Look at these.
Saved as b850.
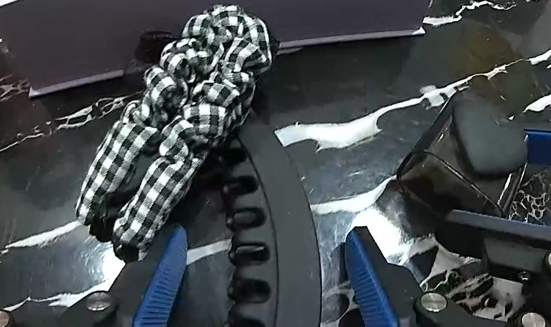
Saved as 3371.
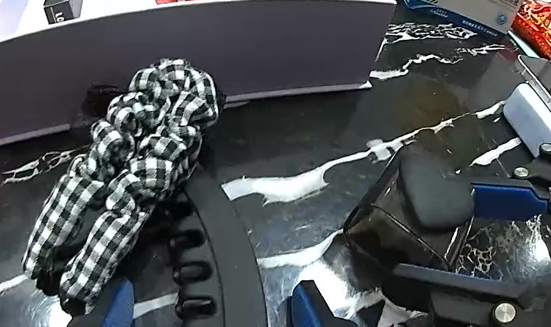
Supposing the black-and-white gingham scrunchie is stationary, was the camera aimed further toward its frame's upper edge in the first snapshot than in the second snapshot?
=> No
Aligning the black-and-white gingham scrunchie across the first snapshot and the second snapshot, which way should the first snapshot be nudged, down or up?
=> Down
